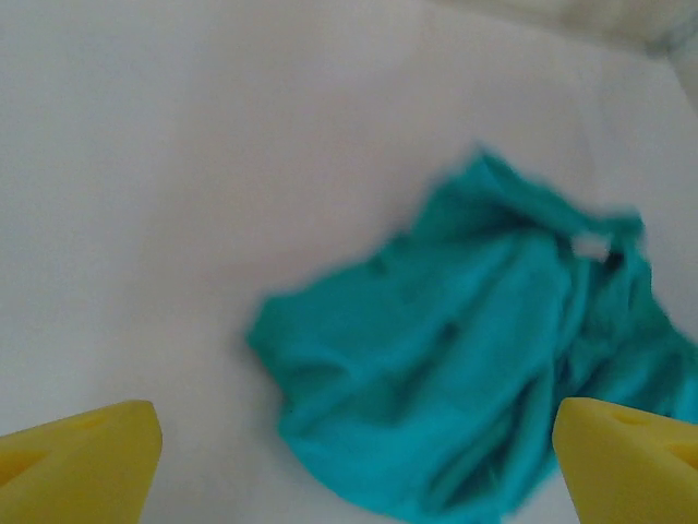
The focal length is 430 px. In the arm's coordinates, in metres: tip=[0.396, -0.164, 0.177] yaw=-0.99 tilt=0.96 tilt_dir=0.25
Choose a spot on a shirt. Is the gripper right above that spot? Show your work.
Shirt: pixel (469, 360)
Going straight down, the gripper lands at: (231, 445)
Gap right in the picture ≈ 0.111 m
Gap up in the picture ≈ 0.042 m
Picture right, in the arm's axes = (cos(yaw), sin(yaw)) = (cos(-0.99), sin(-0.99)) = (0.549, -0.836)
Picture up, in the arm's axes = (-sin(yaw), cos(yaw)) = (0.836, 0.549)
Move = gap right * picture right + gap up * picture up = 0.111 * (0.549, -0.836) + 0.042 * (0.836, 0.549) = (0.096, -0.070) m
New position = tip + move = (0.396, -0.164) + (0.096, -0.070) = (0.492, -0.234) m
Distance to move = sqrt(0.096^2 + (-0.070)^2) = 0.119 m
Lined up (within 0.02 m)? 0.119 >= 0.02, so no
